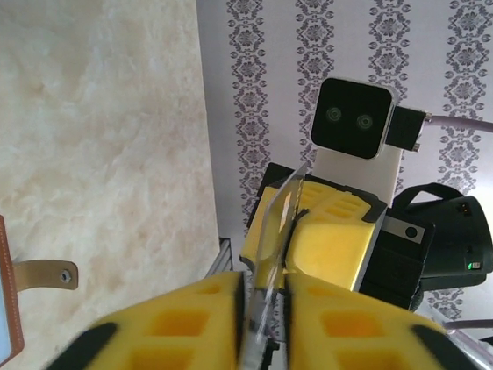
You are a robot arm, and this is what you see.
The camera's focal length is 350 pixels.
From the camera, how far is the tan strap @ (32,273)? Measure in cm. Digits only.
25.1
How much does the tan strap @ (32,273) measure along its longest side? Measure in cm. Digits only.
4.6
